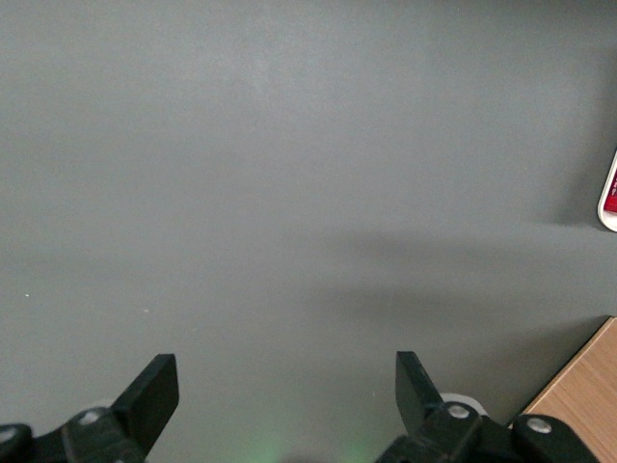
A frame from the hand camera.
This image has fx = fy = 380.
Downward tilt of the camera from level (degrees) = 75
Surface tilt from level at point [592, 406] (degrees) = 89
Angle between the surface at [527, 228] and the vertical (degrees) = 90
